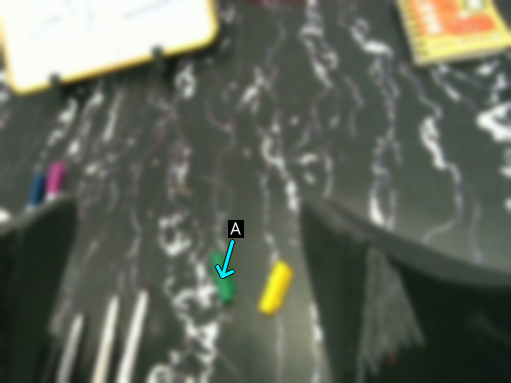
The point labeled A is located 0.19 m from the end effector's fingertips.
